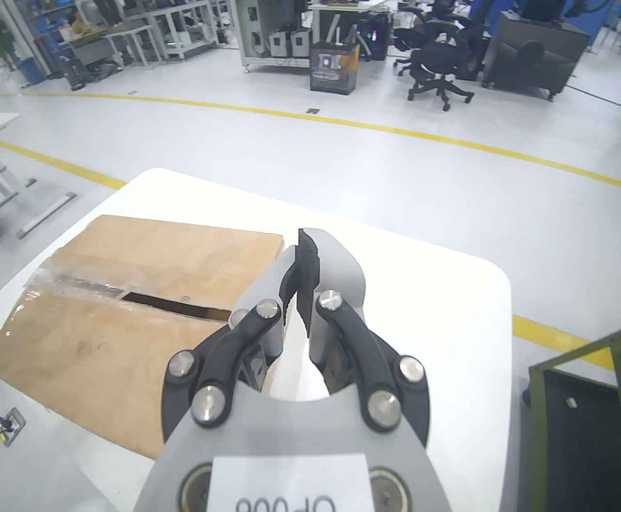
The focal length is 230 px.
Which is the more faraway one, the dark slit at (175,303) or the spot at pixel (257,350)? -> The dark slit at (175,303).
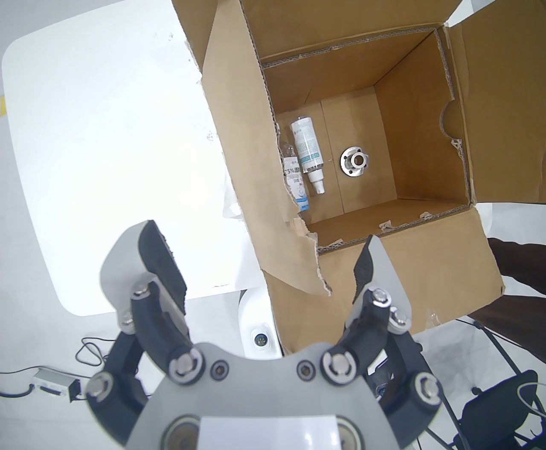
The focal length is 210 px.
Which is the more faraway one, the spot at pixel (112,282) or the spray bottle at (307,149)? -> The spray bottle at (307,149).
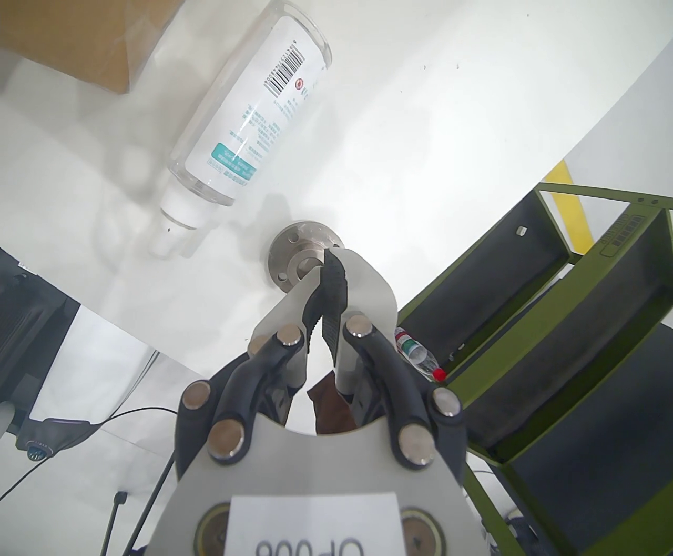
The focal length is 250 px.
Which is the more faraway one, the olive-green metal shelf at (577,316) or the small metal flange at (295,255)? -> The olive-green metal shelf.
